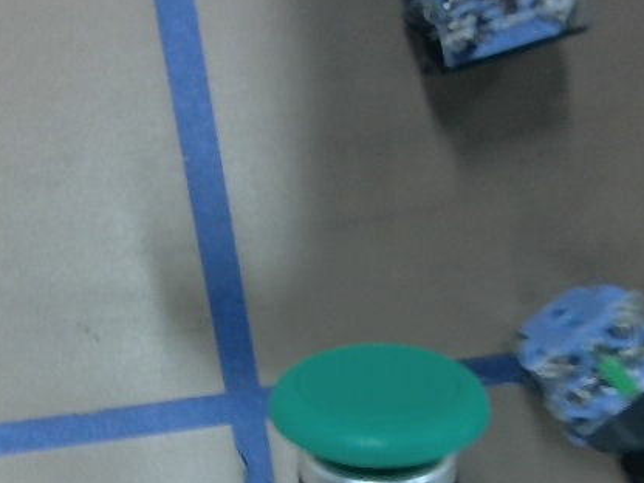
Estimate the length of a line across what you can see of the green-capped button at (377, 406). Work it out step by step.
True span ≈ 4.6 cm
Opposite edges: (271, 406), (488, 406)
Span in pixels = 488 - 271 = 217 px
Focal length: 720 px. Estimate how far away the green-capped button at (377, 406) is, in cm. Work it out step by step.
Depth = focal length * true span / span in pixels = 720 * 4.6 / 217 = 15.3 cm
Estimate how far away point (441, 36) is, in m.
0.162
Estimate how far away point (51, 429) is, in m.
0.209
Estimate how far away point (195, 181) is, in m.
0.194
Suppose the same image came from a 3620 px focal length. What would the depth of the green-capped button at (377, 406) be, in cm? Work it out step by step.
Depth = focal length * true span / span in pixels = 3620 * 4.6 / 217 = 76.7 cm
